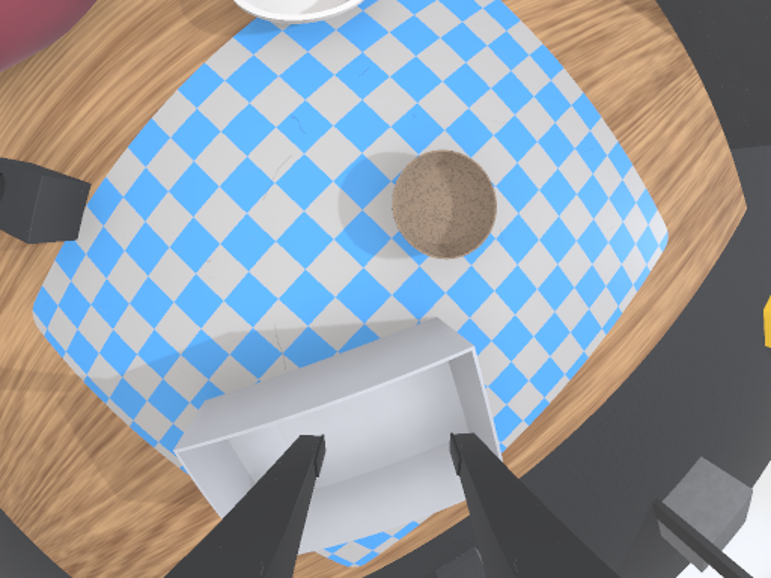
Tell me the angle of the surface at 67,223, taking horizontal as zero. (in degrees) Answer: 90
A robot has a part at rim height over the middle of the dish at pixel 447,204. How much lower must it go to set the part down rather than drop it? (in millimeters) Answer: 10
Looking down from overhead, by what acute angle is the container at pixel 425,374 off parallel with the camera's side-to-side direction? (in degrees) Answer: 19
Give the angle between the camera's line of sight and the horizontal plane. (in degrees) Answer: 77
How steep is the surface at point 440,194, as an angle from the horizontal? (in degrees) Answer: 0
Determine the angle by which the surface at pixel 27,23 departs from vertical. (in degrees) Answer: 30
